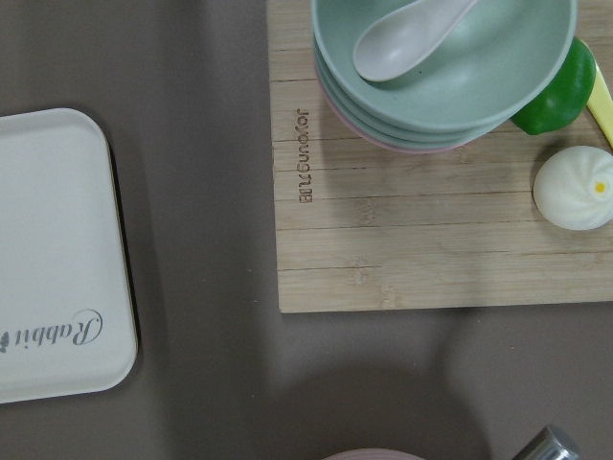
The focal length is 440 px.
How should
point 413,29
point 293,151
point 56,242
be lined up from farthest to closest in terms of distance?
point 56,242
point 293,151
point 413,29

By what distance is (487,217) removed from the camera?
33.2 cm

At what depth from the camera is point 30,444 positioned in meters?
0.364

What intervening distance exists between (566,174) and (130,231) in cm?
32.5

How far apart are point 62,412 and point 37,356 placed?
5.0 cm

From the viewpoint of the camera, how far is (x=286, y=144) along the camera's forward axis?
13.07 inches

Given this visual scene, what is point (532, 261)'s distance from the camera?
33.4 centimetres

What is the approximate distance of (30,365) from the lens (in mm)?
358

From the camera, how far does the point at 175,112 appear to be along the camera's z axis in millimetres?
347

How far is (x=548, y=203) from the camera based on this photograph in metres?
0.312

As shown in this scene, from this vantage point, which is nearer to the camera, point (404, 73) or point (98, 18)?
point (404, 73)

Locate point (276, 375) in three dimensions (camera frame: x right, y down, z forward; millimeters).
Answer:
(-25, 117, 353)

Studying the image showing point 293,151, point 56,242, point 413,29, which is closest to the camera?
point 413,29

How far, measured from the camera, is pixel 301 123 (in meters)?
0.331

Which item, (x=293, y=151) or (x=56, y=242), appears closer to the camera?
(x=293, y=151)

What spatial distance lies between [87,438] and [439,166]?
355 mm

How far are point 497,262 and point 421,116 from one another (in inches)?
5.51

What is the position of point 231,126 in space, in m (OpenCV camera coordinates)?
(-0.060, -0.079, 0.346)

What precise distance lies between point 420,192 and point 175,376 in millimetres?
242

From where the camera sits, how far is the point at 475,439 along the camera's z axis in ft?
1.147

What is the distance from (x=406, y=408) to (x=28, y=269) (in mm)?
322

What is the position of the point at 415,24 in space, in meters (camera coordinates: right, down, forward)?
(0.064, -0.121, 0.262)
